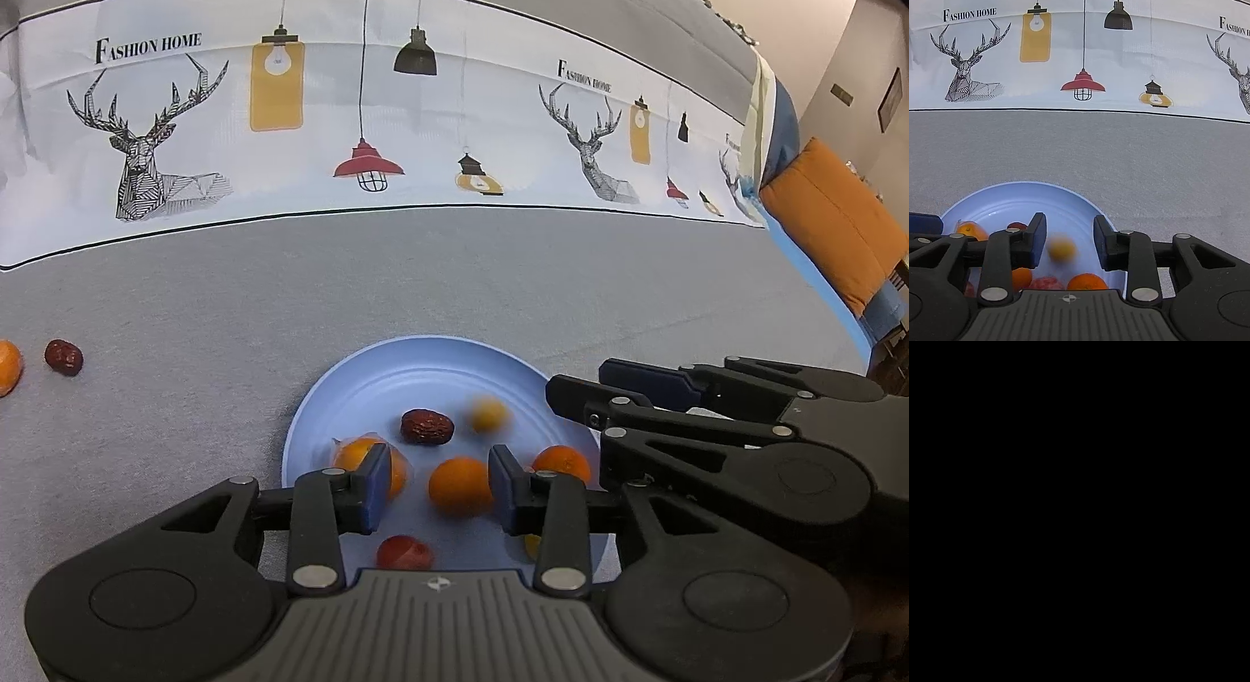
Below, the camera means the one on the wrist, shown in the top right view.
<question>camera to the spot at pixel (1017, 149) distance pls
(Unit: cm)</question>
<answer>36.1 cm</answer>
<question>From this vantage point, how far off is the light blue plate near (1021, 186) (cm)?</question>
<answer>28.2 cm</answer>
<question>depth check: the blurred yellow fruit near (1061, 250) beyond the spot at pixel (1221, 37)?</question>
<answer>no</answer>
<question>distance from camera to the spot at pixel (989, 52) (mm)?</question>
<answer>475 mm</answer>
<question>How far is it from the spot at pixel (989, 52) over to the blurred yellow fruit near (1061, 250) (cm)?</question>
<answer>43.4 cm</answer>
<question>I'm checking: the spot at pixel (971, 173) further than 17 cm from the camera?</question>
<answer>yes</answer>
